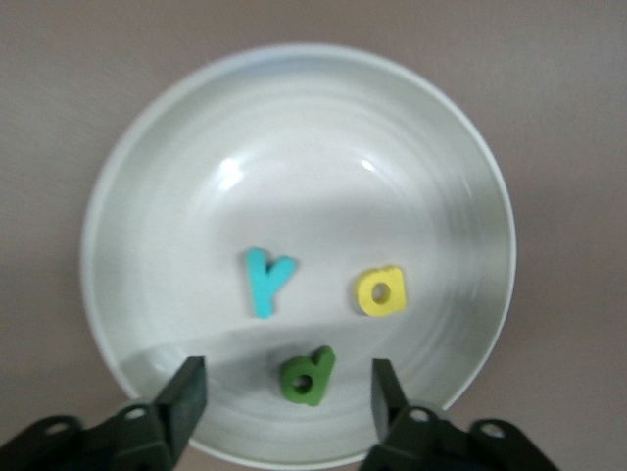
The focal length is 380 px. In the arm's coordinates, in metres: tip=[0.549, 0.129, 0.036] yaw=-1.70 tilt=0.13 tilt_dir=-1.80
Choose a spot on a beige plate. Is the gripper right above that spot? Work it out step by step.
Beige plate: at (293, 127)
Where the gripper would land: (286, 344)
Error right in the image ≈ 0.005 m
Error up in the image ≈ 0.109 m
Image right, in the arm's axes = (cos(yaw), sin(yaw)) = (cos(-1.70), sin(-1.70)) = (-0.129, -0.992)
Image up, in the arm's axes = (-sin(yaw), cos(yaw)) = (0.992, -0.129)
Move = error right × image right + error up × image up = 0.005 × (-0.129, -0.992) + 0.109 × (0.992, -0.129) = (0.107, -0.019) m
Goal = tip + move = (0.549, 0.129) + (0.107, -0.019) = (0.656, 0.110) m
Distance to move = √(0.107² + (-0.019)²) = 0.109 m
Lined up (within 0.02 m)? 0.109 ≥ 0.02, so no
